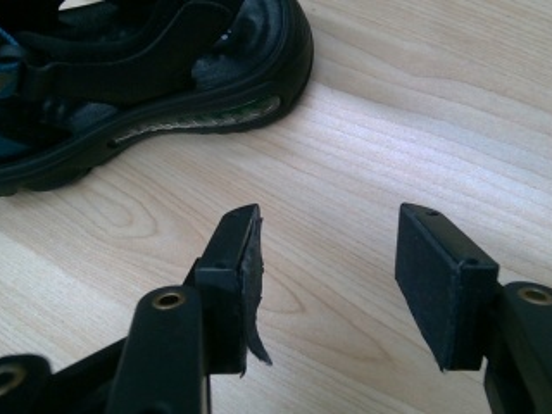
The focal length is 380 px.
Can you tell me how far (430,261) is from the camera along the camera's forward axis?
81 mm

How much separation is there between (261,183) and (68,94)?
82mm

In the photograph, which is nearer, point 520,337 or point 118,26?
point 520,337

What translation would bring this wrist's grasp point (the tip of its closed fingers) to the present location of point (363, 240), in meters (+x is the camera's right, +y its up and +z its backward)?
(0.022, -0.008, -0.051)

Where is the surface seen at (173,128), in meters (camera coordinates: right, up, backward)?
(-0.049, 0.037, -0.182)

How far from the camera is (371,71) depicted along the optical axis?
0.181 meters

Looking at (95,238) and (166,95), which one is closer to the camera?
(166,95)

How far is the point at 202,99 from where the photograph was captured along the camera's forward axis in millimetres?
160

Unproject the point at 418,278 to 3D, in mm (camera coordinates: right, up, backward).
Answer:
(35, -17, -89)

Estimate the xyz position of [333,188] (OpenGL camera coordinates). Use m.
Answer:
(0.026, 0.008, -0.170)

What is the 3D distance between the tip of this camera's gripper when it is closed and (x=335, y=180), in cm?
6.3

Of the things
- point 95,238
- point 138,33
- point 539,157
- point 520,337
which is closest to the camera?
point 520,337

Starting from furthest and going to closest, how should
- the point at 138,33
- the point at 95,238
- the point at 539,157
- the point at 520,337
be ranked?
1. the point at 95,238
2. the point at 539,157
3. the point at 138,33
4. the point at 520,337

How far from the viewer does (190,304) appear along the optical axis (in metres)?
0.069

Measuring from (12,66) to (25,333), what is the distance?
0.122 m

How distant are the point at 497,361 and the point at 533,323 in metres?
0.013

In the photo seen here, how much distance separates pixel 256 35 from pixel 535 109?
130 millimetres

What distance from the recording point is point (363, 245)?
0.162m

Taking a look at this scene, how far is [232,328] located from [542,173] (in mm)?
155

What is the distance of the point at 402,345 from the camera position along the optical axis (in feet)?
0.491

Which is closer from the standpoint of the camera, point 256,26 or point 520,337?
point 520,337

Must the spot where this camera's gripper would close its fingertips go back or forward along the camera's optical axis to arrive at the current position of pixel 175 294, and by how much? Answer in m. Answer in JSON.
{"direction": "back", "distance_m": 0.039}

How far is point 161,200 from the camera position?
181 millimetres

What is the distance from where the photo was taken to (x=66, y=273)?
18.0 cm

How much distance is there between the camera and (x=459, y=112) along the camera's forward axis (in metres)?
0.169

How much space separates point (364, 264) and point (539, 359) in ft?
0.354

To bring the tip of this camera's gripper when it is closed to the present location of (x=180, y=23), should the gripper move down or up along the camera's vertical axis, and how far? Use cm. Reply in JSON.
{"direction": "up", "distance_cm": 6.5}
